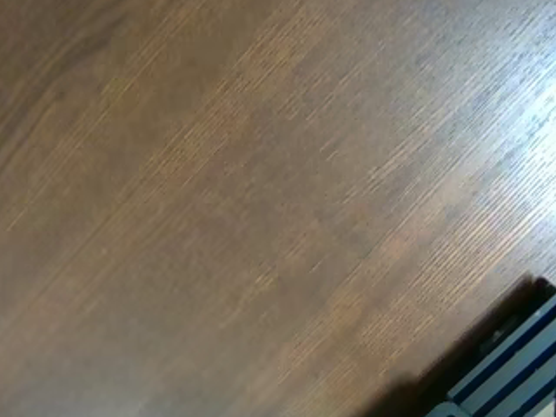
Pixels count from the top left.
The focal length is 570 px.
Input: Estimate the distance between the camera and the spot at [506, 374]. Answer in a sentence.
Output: The camera sees the spot at [506, 374] at a depth of 393 millimetres.
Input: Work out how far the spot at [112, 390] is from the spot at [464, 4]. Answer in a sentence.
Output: The Euclidean distance from the spot at [112, 390] to the spot at [464, 4] measures 354 millimetres.
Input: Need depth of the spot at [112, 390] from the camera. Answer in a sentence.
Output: The camera's distance to the spot at [112, 390] comes out to 409 millimetres.
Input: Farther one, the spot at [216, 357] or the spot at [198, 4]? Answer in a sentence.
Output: Of the pair the spot at [216, 357] and the spot at [198, 4], the one farther out is the spot at [216, 357].
